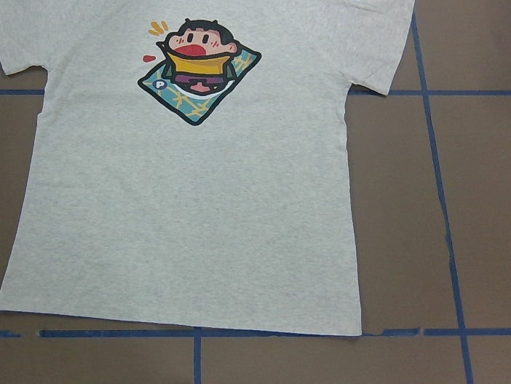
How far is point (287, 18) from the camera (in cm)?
95.2
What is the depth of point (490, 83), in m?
0.91
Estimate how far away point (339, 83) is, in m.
0.90
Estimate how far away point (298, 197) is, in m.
0.83
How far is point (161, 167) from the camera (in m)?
0.85
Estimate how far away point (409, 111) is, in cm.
89.2
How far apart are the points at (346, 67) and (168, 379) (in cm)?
59.7
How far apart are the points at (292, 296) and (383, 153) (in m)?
0.29
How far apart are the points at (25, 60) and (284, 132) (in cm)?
47.8
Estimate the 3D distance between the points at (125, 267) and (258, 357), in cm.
24.1
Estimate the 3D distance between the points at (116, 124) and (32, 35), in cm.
24.1
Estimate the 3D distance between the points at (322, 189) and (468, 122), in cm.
29.4
